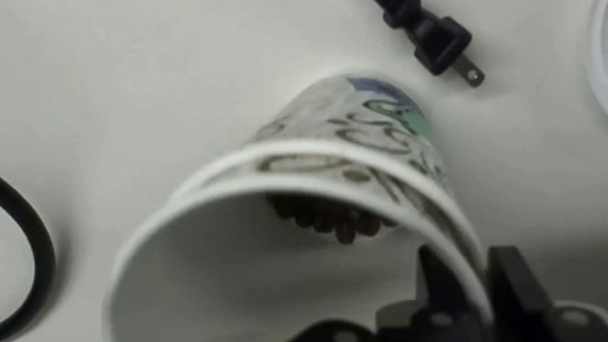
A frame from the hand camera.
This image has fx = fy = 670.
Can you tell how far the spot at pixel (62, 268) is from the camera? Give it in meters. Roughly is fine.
0.31 meters.
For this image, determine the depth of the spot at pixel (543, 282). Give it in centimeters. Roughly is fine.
29 centimeters.
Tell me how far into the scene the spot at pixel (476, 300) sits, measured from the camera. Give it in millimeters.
141 millimeters.
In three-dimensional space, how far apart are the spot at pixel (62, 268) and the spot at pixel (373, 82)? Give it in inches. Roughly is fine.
7 inches.
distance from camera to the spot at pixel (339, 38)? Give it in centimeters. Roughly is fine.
25 centimeters.
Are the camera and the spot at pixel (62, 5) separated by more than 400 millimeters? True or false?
False.
